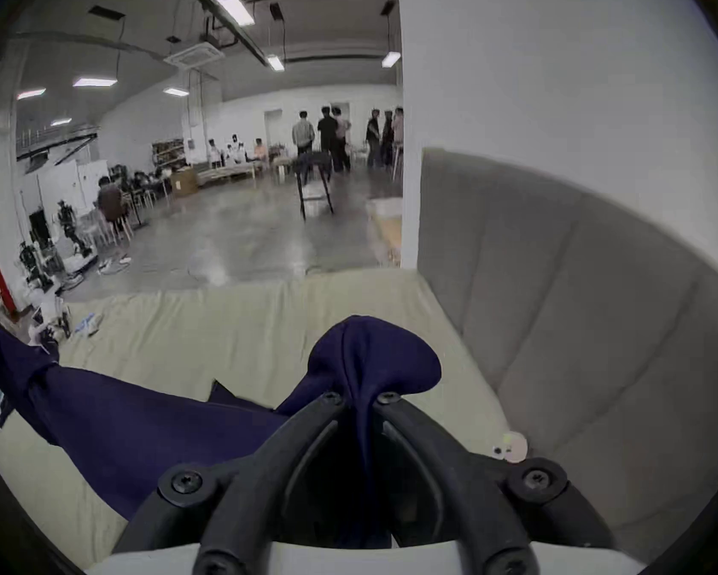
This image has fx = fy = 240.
Between the point at (x=550, y=179) and the point at (x=493, y=419), the more distant from the lens is the point at (x=493, y=419).
Along the camera's viewing axis, the point at (x=483, y=436) is 31.7 centimeters out.
By my estimate, the point at (x=167, y=388) is 39.4 centimeters from the camera.
Of the point at (x=508, y=311) and the point at (x=548, y=341), the one in front from the camera's view is the point at (x=548, y=341).
The camera is separated from the point at (x=320, y=230) by 247.9 centimeters.
